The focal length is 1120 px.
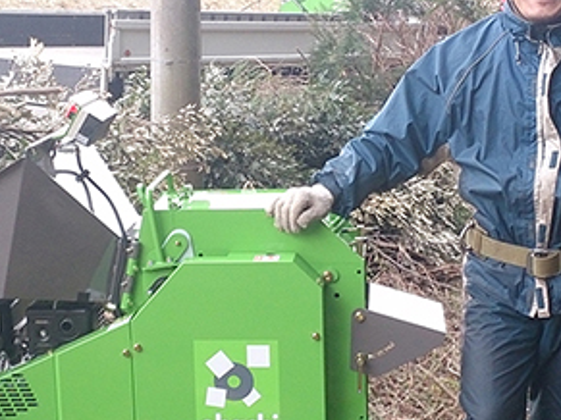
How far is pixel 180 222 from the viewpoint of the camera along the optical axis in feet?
10.4

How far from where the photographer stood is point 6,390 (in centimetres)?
315

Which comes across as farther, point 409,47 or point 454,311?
point 409,47

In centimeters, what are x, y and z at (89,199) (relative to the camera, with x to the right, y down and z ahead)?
(-56, -3, 327)

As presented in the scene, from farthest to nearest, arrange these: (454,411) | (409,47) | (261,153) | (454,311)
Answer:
(409,47), (261,153), (454,311), (454,411)

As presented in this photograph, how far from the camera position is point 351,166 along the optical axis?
3.10 meters

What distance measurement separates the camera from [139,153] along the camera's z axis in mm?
6379

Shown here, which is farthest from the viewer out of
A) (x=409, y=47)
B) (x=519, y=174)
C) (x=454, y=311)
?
(x=409, y=47)

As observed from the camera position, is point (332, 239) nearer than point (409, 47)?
Yes

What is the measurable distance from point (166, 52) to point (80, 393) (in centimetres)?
355

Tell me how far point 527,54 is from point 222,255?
0.99 metres

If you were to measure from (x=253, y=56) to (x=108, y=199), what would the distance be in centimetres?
836

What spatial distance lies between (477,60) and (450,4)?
3.75 metres

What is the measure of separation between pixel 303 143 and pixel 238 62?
7.70ft

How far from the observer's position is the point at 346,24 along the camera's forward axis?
10.0 metres

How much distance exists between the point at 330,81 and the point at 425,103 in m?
6.11

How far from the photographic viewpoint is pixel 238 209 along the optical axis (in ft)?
10.3

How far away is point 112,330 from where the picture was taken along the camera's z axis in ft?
10.1

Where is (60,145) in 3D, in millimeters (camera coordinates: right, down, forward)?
(-662, -194, 3377)

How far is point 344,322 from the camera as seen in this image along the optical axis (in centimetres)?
311

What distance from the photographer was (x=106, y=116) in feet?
11.1

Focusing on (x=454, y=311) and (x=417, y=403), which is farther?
(x=454, y=311)

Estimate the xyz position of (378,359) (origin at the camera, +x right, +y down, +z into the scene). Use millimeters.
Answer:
(274, 416, 3123)
